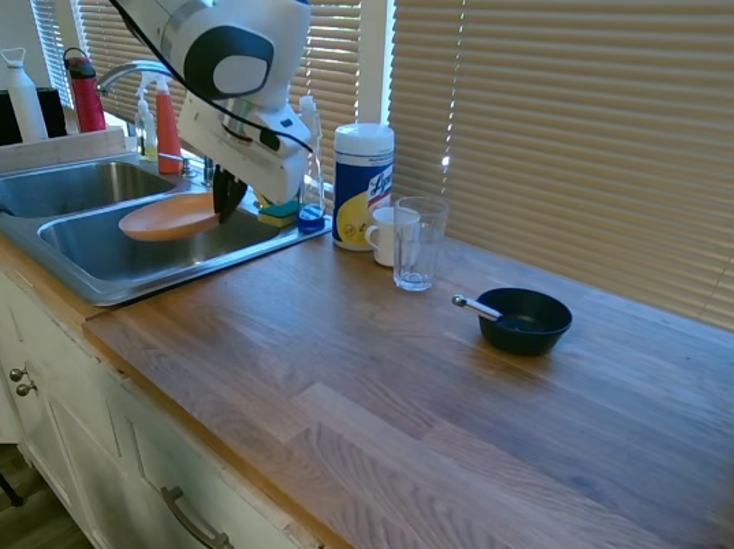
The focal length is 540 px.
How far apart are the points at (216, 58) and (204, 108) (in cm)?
18.2
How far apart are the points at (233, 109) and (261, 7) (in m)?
0.131
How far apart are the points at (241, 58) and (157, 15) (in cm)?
10.0
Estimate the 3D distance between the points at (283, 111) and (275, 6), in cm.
13.6
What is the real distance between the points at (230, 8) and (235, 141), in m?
0.193
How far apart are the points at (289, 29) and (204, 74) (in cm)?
11.9
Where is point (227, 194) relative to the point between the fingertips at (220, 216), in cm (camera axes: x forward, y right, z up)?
-4.6, 1.9, 2.3
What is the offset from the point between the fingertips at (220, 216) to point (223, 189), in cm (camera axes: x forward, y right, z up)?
-4.6, 1.3, 3.1
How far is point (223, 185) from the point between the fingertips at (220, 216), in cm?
6.4
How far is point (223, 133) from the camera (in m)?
0.746
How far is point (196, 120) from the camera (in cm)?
75.7
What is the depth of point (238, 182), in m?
0.782
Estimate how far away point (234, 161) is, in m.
0.757
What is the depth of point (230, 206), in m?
0.824
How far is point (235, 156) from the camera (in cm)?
75.1
